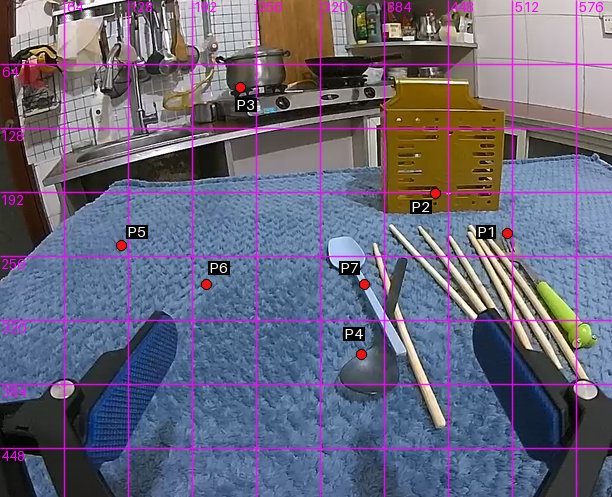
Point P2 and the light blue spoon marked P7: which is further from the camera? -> point P2
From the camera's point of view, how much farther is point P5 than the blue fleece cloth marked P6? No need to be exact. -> approximately 8 centimetres
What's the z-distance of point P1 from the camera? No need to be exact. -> approximately 36 centimetres
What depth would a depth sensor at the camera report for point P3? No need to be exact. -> approximately 130 centimetres
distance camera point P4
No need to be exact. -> approximately 23 centimetres
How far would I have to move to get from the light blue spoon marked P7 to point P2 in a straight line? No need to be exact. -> approximately 20 centimetres
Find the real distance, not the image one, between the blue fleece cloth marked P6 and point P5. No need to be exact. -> approximately 16 centimetres
